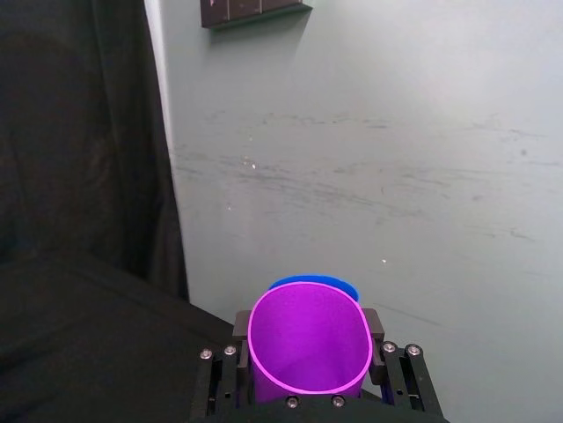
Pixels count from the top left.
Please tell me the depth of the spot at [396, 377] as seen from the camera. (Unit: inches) 5.1
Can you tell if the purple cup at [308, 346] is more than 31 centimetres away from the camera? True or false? false
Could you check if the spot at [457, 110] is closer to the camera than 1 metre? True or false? true
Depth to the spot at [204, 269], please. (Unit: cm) 100.9
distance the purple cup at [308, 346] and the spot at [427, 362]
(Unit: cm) 56.3
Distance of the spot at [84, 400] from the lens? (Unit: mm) 370
